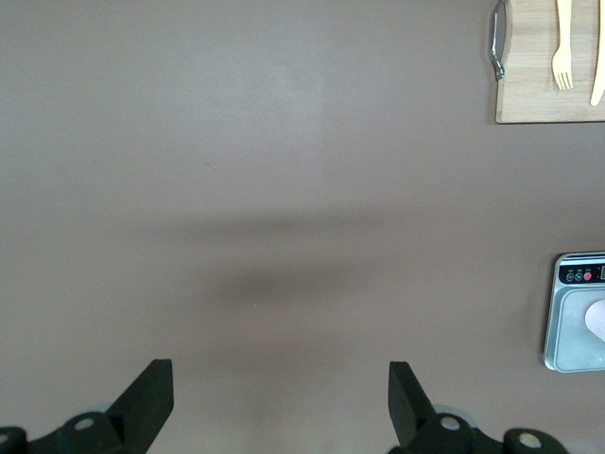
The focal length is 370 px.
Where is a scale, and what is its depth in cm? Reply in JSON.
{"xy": [574, 349], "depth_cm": 58.5}
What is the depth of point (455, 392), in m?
0.626
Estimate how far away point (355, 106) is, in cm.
51.3
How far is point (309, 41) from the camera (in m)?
0.491
